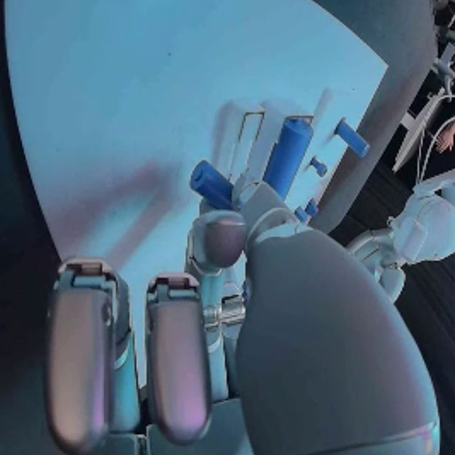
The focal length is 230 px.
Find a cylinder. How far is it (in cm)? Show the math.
Position in the image: (287, 159)
Endpoints: (272, 149), (301, 160)
Size in pixels = √((301 − 272)² + (160 − 149)²) = 31 px
Actual size ≈ 2.3 cm
Depth = focal length × actual size ÷ size in pixels = 230 × 2.3 ÷ 31 = 17.1 cm
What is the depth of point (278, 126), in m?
0.152
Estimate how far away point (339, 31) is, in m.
0.151
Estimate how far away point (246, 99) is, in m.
0.135
